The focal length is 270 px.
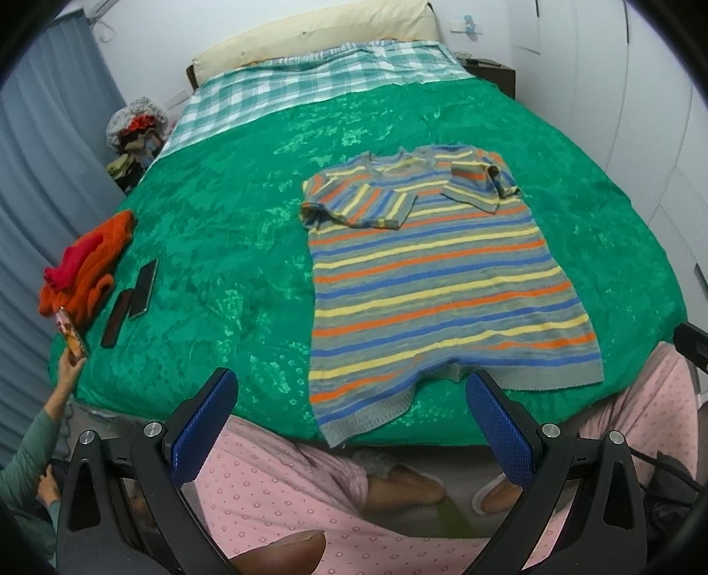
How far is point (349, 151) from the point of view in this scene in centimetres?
58.8

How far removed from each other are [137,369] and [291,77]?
1521mm

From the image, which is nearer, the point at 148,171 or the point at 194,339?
the point at 194,339

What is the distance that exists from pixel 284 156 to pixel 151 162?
1.78m

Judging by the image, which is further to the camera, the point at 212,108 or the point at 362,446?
the point at 212,108

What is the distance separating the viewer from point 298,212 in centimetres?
47.9

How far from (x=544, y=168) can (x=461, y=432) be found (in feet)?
1.79

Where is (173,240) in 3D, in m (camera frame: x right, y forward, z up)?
(-0.421, 0.549, 0.122)

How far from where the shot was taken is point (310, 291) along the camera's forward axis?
0.38 metres

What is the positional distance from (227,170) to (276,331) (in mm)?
596

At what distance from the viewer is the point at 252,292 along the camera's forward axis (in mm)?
396

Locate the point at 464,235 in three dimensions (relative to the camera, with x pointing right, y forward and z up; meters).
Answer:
(0.174, 0.376, 0.084)

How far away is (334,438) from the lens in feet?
0.87

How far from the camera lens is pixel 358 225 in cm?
42.1

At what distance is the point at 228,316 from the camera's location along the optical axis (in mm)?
380

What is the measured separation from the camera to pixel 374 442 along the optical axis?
0.872 feet

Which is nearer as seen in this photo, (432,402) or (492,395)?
(492,395)

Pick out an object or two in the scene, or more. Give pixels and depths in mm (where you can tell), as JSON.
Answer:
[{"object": "checked sheet", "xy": [310, 89], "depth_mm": 1081}, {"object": "green bedspread", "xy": [230, 248], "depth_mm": 471}, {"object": "phone", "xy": [71, 339]}, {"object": "striped knit T-shirt", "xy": [443, 274], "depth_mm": 348}]
